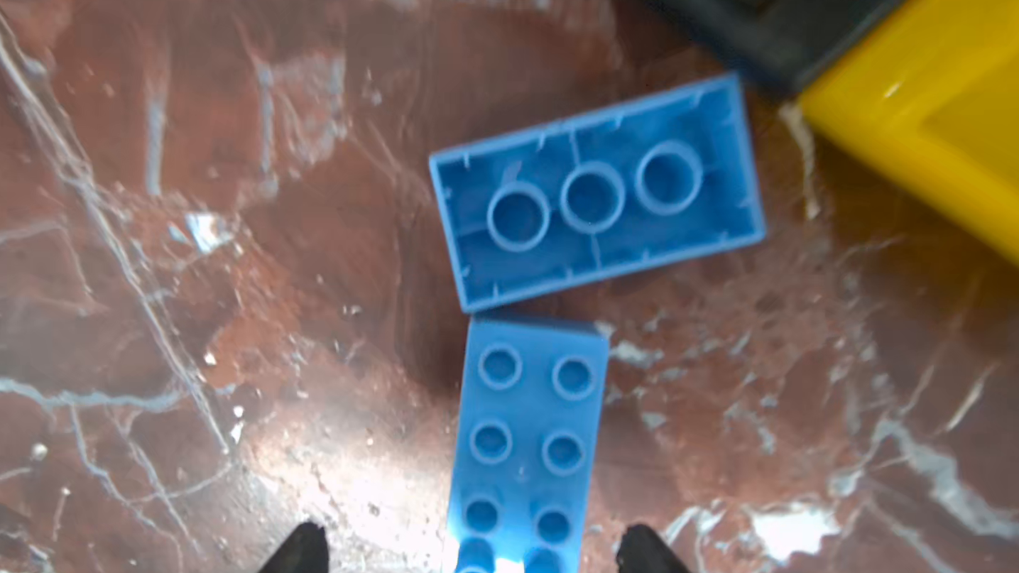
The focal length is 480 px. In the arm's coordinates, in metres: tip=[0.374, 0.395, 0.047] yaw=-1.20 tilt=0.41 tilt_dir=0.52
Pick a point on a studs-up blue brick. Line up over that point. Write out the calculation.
Studs-up blue brick: pixel (528, 462)
Where the gripper would land: (474, 505)
Error right in the image: about 0.012 m
Error up in the image: about 0.009 m
Image right, in the arm's axes = (cos(yaw), sin(yaw)) = (cos(-1.20), sin(-1.20)) = (0.362, -0.932)
Image up, in the arm's axes = (-sin(yaw), cos(yaw)) = (0.932, 0.362)
Move = error right * image right + error up * image up = 0.012 * (0.362, -0.932) + 0.009 * (0.932, 0.362) = (0.013, -0.008) m
Target = tip + move = (0.374, 0.395) + (0.013, -0.008) = (0.387, 0.387) m
Distance to move = sqrt(0.013^2 + (-0.008)^2) = 0.015 m
Lined up before moving (within 0.02 m)? 0.015 < 0.02, so yes
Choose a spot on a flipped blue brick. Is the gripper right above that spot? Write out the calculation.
Flipped blue brick: pixel (596, 189)
Where the gripper would land: (474, 505)
Error right in the image: about 0.026 m
Error up in the image: about 0.066 m
Image right, in the arm's axes = (cos(yaw), sin(yaw)) = (cos(-1.20), sin(-1.20)) = (0.362, -0.932)
Image up, in the arm's axes = (-sin(yaw), cos(yaw)) = (0.932, 0.362)
Move = error right * image right + error up * image up = 0.026 * (0.362, -0.932) + 0.066 * (0.932, 0.362) = (0.071, 0.000) m
Target = tip + move = (0.374, 0.395) + (0.071, 0.000) = (0.445, 0.395) m
Distance to move = sqrt(0.071^2 + 0.000^2) = 0.071 m
Lined up (within 0.02 m)? 0.071 >= 0.02, so no
